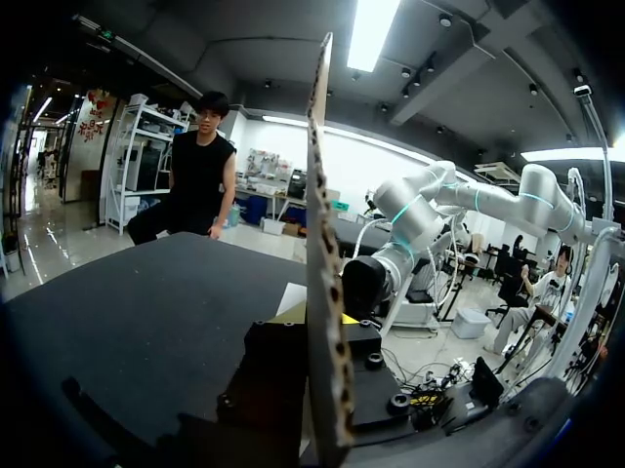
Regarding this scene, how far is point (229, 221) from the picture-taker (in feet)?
12.728

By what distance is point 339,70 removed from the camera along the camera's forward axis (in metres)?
2.930

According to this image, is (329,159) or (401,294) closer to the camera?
(401,294)

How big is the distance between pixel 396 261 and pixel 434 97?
11.122 ft

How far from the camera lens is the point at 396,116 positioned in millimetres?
3597

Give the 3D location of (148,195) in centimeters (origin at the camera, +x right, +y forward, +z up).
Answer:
(-252.1, 237.3, 50.8)

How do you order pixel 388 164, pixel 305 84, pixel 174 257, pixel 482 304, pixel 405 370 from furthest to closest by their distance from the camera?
pixel 388 164, pixel 305 84, pixel 482 304, pixel 405 370, pixel 174 257

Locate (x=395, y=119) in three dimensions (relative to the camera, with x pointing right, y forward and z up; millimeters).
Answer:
(1773, 3785, 2382)

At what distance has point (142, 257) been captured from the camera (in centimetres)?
40.3

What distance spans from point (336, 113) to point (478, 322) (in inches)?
184.17

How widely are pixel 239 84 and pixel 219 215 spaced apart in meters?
4.597

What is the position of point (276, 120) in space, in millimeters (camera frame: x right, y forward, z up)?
(-954, 4684, 2764)

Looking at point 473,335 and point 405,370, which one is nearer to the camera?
point 405,370

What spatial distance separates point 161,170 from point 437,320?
4431 millimetres

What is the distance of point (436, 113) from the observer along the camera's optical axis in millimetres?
3342

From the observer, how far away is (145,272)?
0.355 meters

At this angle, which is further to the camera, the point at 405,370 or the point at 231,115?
the point at 231,115

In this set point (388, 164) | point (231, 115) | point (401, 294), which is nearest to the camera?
point (401, 294)

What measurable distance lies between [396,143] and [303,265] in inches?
183.81

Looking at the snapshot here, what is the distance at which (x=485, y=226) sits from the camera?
4.543 metres

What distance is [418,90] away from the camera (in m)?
2.432

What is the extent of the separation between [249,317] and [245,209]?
4.409 metres

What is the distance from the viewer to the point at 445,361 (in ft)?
3.902
